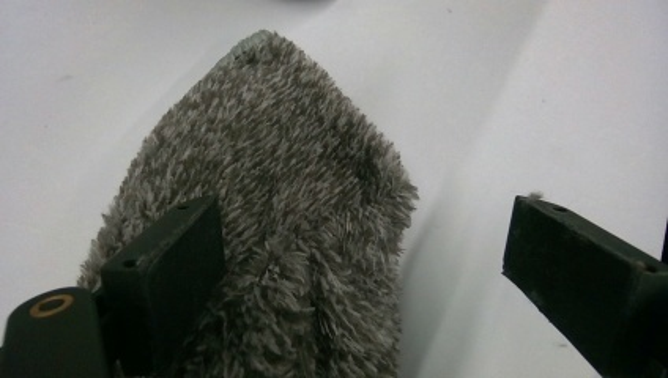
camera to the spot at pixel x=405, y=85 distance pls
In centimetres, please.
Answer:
Approximately 16.1cm
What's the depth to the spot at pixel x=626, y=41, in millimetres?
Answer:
Approximately 182mm
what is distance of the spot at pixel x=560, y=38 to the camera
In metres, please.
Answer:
Approximately 0.179m
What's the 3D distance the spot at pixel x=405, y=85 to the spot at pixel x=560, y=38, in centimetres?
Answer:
Approximately 9.3cm
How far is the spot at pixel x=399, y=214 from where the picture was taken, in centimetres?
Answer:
Approximately 11.1cm
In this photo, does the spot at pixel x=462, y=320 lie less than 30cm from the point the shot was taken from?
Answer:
Yes
